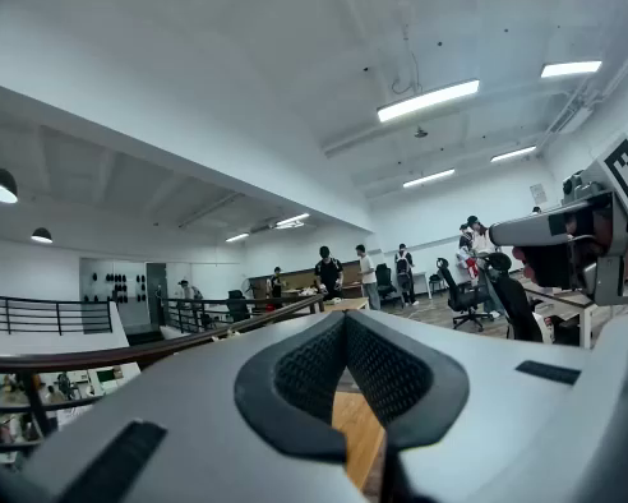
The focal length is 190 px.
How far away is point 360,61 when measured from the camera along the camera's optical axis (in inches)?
65.04

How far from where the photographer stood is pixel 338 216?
350.4cm

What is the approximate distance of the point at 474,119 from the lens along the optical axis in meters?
2.490

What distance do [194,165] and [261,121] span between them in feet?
3.633

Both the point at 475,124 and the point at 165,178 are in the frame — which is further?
the point at 165,178

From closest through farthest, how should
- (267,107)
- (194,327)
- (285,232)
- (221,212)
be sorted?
(267,107) → (194,327) → (221,212) → (285,232)

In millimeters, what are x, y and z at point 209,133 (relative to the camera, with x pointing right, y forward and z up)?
(-908, 1352, 952)

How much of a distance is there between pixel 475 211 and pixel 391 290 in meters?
3.406

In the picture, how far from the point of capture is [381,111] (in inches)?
65.90

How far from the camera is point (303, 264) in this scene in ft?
21.938

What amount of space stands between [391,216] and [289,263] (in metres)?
3.820

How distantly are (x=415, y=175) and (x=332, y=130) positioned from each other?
9.122 ft

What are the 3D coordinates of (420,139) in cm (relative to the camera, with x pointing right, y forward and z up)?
(226.4, 327.6, 236.0)

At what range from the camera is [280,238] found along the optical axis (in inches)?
276.16

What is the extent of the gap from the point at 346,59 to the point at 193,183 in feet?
13.180

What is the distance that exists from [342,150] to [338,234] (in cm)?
329.5

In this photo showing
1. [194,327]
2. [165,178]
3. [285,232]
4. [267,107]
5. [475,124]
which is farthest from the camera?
[285,232]

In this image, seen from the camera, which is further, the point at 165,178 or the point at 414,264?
the point at 414,264

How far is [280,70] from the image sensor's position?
1761mm

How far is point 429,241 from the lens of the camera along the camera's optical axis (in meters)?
5.006

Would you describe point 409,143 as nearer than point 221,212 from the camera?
Yes

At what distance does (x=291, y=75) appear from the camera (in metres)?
1.852

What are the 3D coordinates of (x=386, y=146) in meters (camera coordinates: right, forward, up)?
(1.516, 3.505, 2.232)
